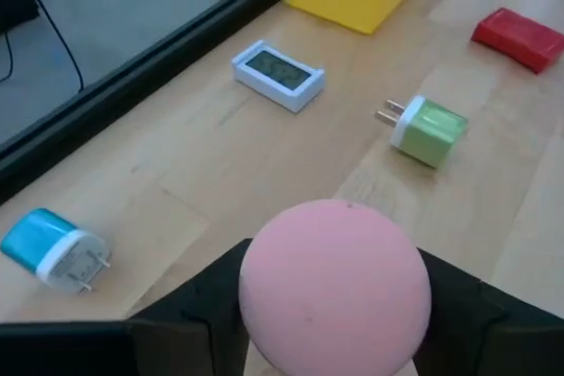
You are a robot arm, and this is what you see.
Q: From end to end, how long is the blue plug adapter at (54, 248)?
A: 4.4 cm.
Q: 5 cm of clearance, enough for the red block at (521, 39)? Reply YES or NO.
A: YES.
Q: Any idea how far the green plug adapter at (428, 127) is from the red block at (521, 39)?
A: 14.0 cm.
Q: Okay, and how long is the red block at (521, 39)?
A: 6.3 cm.
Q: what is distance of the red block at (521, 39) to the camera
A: 25.7 cm.
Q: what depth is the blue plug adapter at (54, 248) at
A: 15.5 cm.
